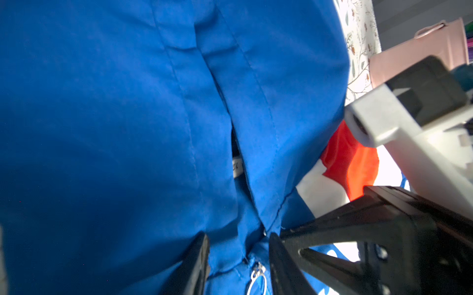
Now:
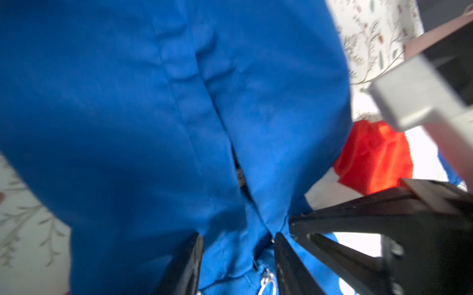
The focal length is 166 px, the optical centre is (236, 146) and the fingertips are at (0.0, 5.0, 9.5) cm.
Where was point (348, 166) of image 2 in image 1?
[333, 158]
